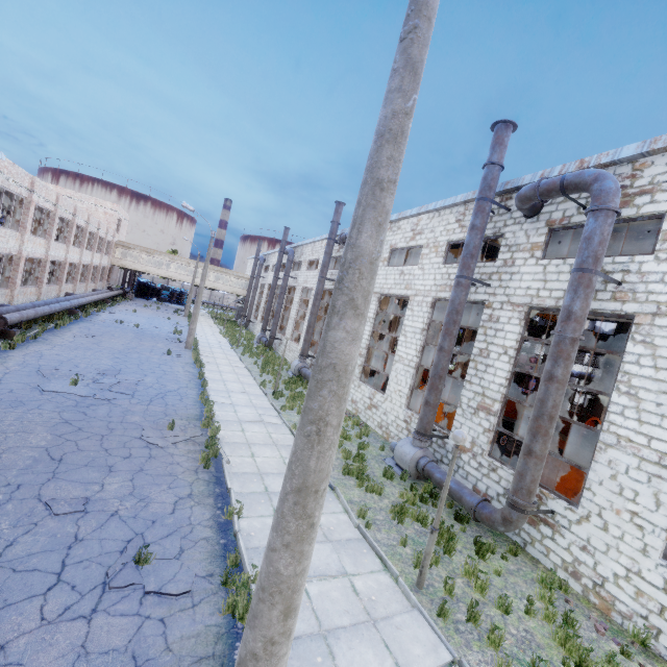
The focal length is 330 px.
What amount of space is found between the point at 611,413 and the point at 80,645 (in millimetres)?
11181

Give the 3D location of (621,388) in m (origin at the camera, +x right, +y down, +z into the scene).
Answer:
(7.05, 1.34, 8.16)

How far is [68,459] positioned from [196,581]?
16.9ft

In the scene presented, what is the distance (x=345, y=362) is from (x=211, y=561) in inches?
235

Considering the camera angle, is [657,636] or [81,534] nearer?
[81,534]

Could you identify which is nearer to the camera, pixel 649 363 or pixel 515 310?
pixel 649 363

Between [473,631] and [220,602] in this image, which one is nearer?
[220,602]

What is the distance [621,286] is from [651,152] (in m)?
3.39

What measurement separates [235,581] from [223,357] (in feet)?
66.7

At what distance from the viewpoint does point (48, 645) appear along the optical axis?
4445 mm

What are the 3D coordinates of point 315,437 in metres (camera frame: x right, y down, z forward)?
(-0.16, 0.91, 2.93)

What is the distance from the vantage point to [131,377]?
615 inches

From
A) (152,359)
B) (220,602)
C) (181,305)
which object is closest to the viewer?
(220,602)

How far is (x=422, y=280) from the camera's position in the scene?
15.7m

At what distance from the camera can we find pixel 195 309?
24797 mm

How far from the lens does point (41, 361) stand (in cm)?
1501

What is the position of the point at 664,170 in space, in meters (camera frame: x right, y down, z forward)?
(8.16, -4.02, 8.23)

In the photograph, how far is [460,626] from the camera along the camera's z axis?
632cm

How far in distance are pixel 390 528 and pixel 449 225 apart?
12116mm

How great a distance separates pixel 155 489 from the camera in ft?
26.7

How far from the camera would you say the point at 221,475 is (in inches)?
371

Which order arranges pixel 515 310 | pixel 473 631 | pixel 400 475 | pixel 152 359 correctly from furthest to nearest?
pixel 152 359
pixel 400 475
pixel 515 310
pixel 473 631

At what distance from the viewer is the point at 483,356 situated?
1188 cm
